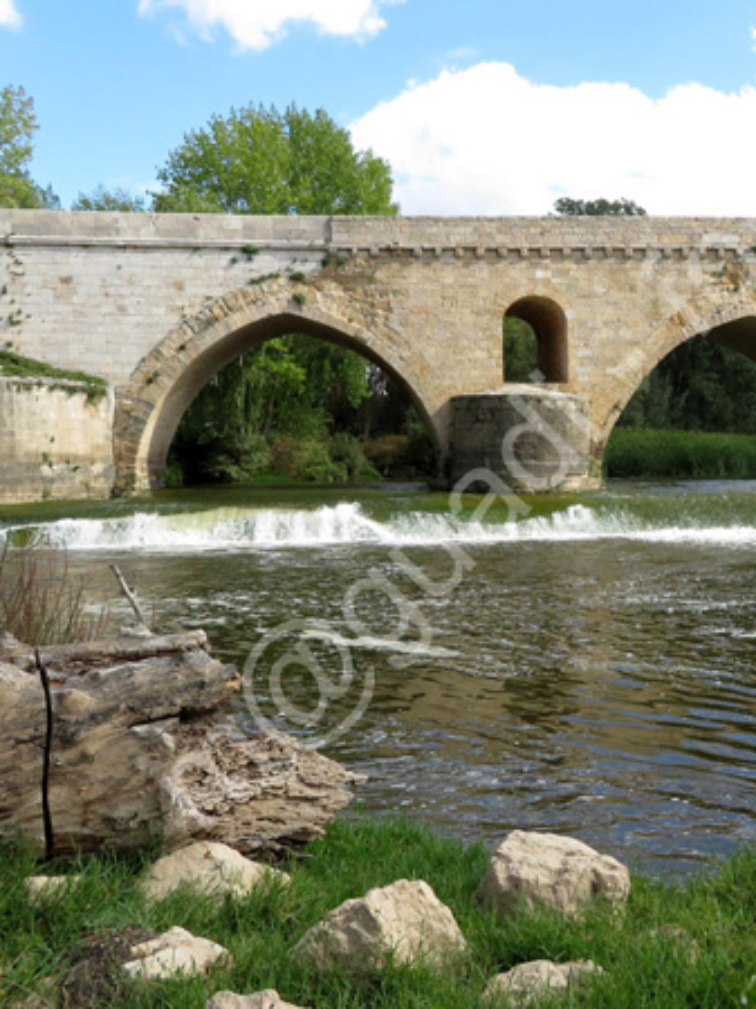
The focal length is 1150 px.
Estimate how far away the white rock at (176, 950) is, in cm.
273.2
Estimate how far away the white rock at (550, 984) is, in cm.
268.2
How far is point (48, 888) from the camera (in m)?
2.986
